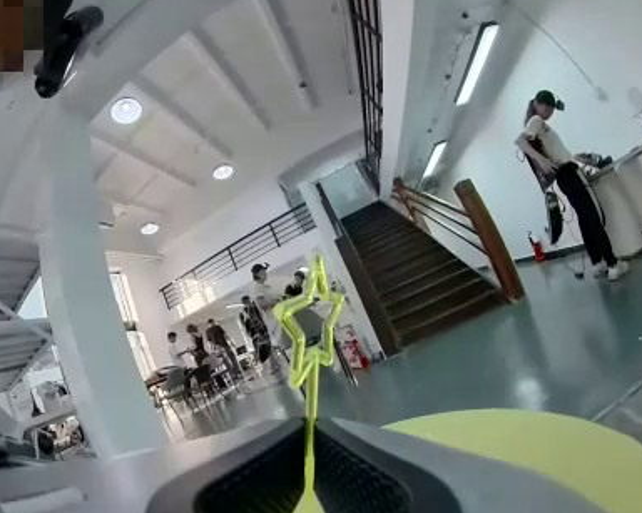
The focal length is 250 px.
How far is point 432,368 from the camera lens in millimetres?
1561

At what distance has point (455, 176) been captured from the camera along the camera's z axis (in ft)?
14.727

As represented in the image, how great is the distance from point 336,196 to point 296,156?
5.301 feet

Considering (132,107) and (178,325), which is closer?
(132,107)

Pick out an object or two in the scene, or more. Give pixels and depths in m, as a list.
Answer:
- dark staircase (418, 276): 2.956 m
- yellow-green star stick (313, 326): 1.972 m

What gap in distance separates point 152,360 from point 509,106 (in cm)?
917.4

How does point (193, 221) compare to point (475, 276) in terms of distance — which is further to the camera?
point (193, 221)

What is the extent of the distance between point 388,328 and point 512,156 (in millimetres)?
2787

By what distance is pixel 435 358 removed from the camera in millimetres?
1696

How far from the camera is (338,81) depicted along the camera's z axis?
631.7 cm

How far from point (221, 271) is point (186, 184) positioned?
9.404 feet

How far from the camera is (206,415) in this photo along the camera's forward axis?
2853 millimetres

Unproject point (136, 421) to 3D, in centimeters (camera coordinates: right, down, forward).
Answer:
(-72.3, 61.6, 71.2)

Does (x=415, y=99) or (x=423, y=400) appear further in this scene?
(x=415, y=99)

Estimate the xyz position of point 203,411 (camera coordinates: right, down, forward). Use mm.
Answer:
(-1742, 2231, 3047)

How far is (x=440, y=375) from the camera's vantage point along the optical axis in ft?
4.623

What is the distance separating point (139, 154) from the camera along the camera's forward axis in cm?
526.2

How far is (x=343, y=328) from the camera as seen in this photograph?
2.473 metres
